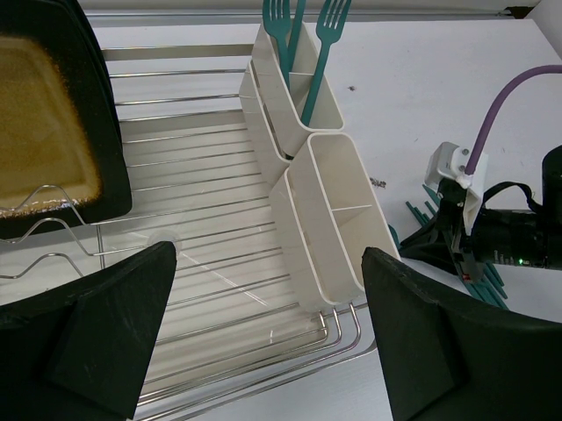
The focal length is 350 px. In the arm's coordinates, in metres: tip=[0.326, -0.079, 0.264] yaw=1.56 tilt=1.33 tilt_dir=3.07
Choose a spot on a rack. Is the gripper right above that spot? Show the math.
Rack: at (237, 337)
Where the gripper would land: (223, 324)
Offset right in the picture ≈ 0.015 m
Offset up in the picture ≈ -0.012 m
Picture right, in the arm's axes = (cos(yaw), sin(yaw)) = (cos(1.56), sin(1.56)) = (0.011, 1.000)
Picture up, in the arm's axes = (-sin(yaw), cos(yaw)) = (-1.000, 0.011)
Move = offset right * picture right + offset up * picture up = 0.015 * (0.011, 1.000) + (-0.012) * (-1.000, 0.011) = (0.012, 0.015) m
New position = tip + move = (0.326, -0.079) + (0.012, 0.015) = (0.338, -0.064) m
Length of the move = sqrt(0.012^2 + 0.015^2) = 0.019 m
Lined up (within 0.02 m)? 0.019 < 0.02, so yes
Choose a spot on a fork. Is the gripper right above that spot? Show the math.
Fork: at (328, 34)
Where the gripper would land: (223, 324)
Offset right in the picture ≈ 0.057 m
Offset up in the picture ≈ 0.213 m
Picture right, in the arm's axes = (cos(yaw), sin(yaw)) = (cos(1.56), sin(1.56)) = (0.011, 1.000)
Picture up, in the arm's axes = (-sin(yaw), cos(yaw)) = (-1.000, 0.011)
Move = offset right * picture right + offset up * picture up = 0.057 * (0.011, 1.000) + 0.213 * (-1.000, 0.011) = (-0.212, 0.059) m
New position = tip + move = (0.326, -0.079) + (-0.212, 0.059) = (0.114, -0.020) m
Length of the move = sqrt((-0.212)^2 + 0.059^2) = 0.220 m
Lined up (within 0.02 m)? 0.220 >= 0.02, so no
